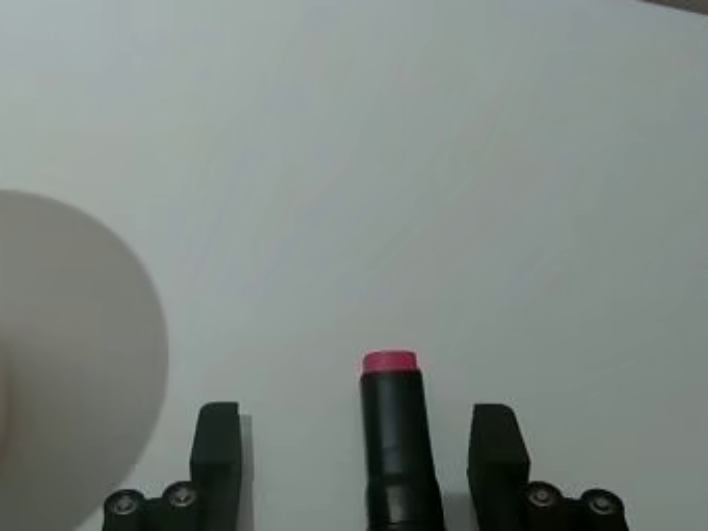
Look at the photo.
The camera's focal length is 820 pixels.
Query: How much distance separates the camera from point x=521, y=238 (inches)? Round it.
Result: 8 inches
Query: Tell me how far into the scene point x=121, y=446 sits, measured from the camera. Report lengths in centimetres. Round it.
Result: 17 centimetres
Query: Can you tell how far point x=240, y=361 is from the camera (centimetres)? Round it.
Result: 18 centimetres
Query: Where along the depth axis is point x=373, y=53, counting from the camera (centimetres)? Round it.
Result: 23 centimetres
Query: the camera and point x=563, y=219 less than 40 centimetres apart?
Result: yes
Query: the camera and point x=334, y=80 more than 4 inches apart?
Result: yes
